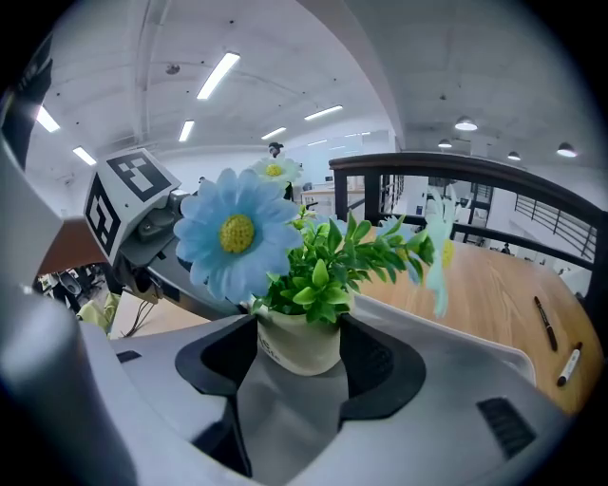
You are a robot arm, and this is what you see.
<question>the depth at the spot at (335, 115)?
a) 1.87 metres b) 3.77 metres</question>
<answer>b</answer>
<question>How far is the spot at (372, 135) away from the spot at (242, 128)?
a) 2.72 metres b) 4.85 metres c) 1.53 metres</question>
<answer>b</answer>
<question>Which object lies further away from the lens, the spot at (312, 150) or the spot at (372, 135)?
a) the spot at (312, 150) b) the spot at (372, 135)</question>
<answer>a</answer>
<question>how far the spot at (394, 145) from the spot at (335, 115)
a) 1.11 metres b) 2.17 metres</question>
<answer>b</answer>
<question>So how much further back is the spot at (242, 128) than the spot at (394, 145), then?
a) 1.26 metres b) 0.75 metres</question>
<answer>a</answer>
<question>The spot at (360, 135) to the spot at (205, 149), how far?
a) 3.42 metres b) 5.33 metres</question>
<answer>b</answer>
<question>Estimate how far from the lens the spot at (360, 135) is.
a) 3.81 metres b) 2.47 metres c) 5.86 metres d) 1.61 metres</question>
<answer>a</answer>
